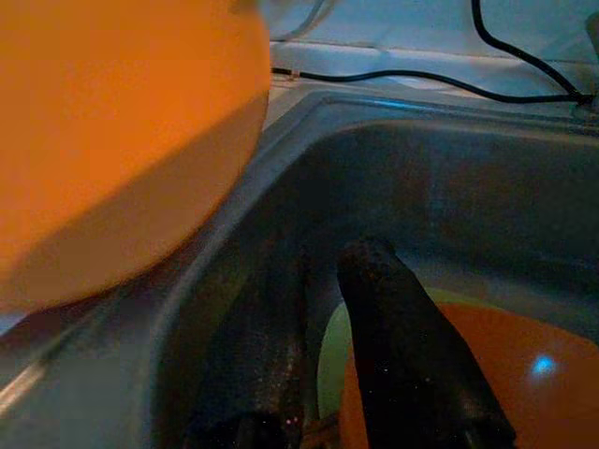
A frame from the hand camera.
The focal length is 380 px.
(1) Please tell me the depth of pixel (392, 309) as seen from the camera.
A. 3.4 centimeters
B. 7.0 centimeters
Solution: B
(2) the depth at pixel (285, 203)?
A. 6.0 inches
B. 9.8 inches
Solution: B
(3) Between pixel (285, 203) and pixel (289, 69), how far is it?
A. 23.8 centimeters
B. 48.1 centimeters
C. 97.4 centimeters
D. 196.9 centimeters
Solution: A
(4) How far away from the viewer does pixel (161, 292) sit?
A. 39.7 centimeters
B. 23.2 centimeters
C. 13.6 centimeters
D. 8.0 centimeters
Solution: C
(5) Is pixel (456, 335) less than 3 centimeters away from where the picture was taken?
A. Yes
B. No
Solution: B
